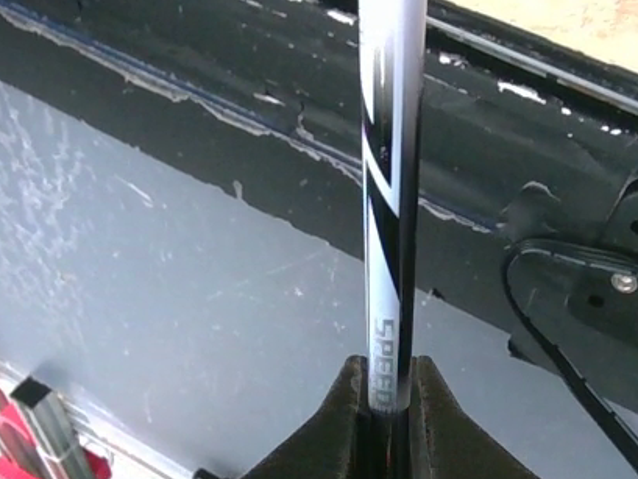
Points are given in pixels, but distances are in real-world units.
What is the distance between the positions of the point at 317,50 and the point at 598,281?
0.453ft

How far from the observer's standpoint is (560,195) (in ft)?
0.782

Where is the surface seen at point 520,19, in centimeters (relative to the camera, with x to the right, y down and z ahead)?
(6.4, -6.9, 21.4)

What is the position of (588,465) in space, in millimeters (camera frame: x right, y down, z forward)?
(136, 114, 321)

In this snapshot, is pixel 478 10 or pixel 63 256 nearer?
pixel 478 10

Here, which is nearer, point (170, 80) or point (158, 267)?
point (170, 80)

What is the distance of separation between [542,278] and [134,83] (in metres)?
0.200

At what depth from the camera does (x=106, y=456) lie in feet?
2.525

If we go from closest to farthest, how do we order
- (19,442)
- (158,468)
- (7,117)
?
(7,117)
(158,468)
(19,442)

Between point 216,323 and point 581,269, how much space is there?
0.247m

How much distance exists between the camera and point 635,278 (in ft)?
0.784

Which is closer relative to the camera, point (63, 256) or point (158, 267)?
point (158, 267)

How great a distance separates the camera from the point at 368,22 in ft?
0.234

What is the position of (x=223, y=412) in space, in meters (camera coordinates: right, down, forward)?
(-0.071, 0.131, 0.513)

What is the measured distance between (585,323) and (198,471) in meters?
0.419

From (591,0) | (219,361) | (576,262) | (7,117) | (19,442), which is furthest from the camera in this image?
(19,442)

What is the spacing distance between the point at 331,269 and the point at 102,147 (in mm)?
139

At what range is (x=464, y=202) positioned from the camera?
0.866ft

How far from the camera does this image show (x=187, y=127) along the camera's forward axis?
32.4 cm

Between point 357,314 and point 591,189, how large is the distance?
14.7cm

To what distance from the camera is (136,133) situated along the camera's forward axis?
0.349 metres

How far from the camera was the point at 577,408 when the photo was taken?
299mm

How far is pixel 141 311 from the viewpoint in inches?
18.69
